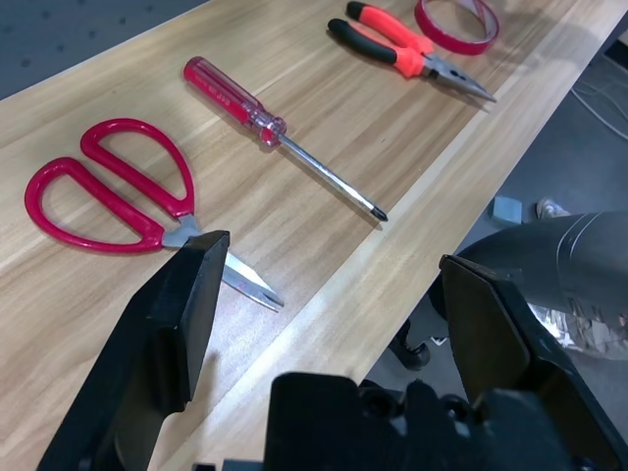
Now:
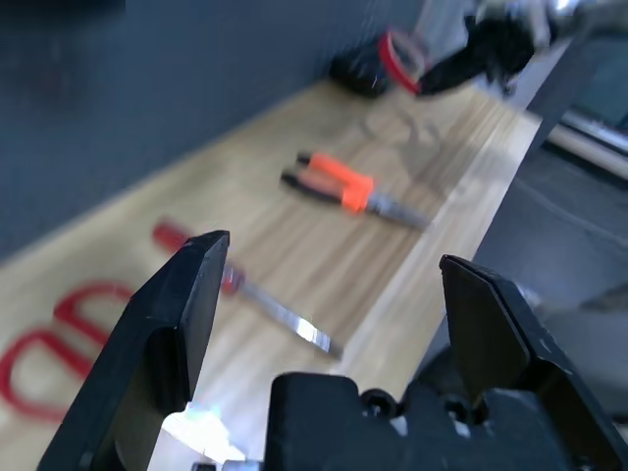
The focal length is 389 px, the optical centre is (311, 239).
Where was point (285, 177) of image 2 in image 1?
[332, 28]
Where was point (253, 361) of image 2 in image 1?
[292, 216]
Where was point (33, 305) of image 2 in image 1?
[57, 135]
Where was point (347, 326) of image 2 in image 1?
[393, 192]
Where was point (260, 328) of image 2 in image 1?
[300, 184]
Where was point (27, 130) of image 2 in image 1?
out of view
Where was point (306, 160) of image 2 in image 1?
[357, 12]
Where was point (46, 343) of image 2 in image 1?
[75, 174]
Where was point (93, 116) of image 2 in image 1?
out of view
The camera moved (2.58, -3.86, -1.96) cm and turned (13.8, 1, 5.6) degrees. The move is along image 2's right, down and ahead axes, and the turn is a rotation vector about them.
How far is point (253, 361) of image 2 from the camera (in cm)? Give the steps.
In image 1: (292, 216)
Lens distortion: small
Corrected for the turn = (292, 216) rotated by (-13.8, -1, -5.6) degrees = (287, 313)
Parallax in y = 313 - 361 = -48 px
Pixels from centre = 313 - 239 = 74 px
Depth = (focal length × move down - pixels from centre × move ahead) / parallax = (389 × (-3.86) - 74 × (-1.96)) / (-48) = (-1501.54 - (-145.04)) / (-48) = -1356.5 / (-48) = 28.3 cm
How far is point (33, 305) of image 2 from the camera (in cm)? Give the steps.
In image 1: (57, 135)
Lens distortion: small
Corrected for the turn = (57, 135) rotated by (-13.8, -1, -5.6) degrees = (50, 255)
Parallax in y = 255 - 305 = -50 px
Pixels from centre = 255 - 239 = 16 px
Depth = (focal length × move down - pixels from centre × move ahead) / parallax = (389 × (-3.86) - 16 × (-1.96)) / (-50) = (-1501.54 - (-31.36)) / (-50) = -1470.18 / (-50) = 29.4 cm
